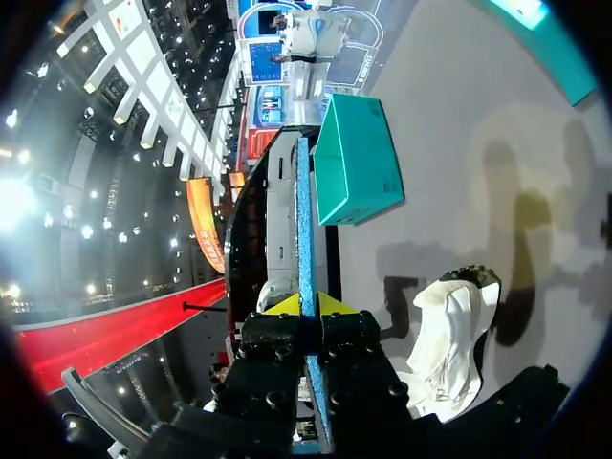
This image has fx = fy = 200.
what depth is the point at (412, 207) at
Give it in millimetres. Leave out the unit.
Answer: 398
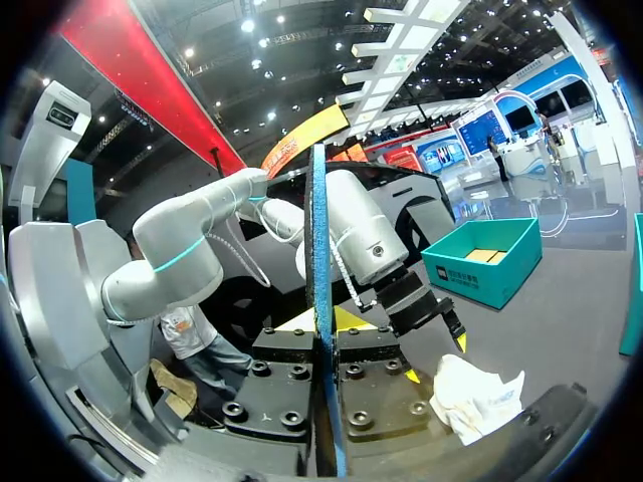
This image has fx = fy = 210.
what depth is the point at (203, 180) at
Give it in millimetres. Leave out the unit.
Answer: 5803
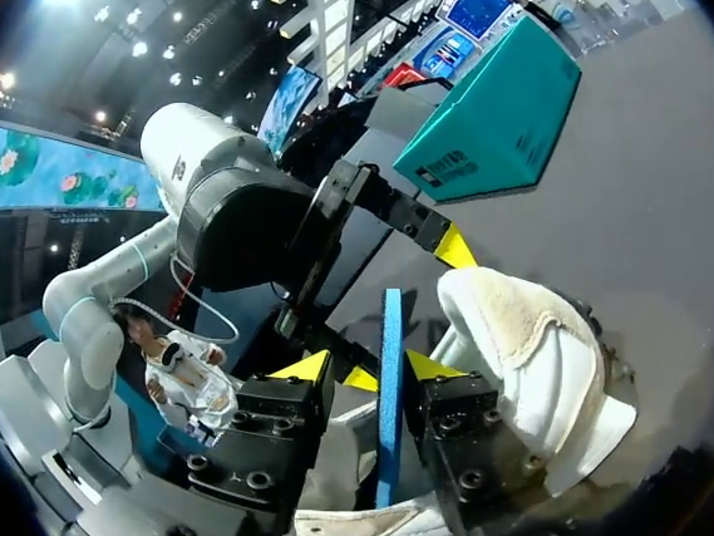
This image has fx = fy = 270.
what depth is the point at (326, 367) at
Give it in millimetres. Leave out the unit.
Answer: 107
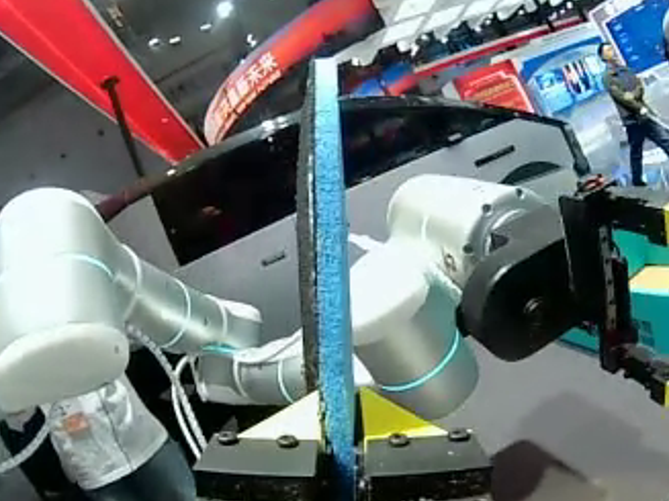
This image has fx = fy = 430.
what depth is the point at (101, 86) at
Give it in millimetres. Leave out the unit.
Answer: 5577
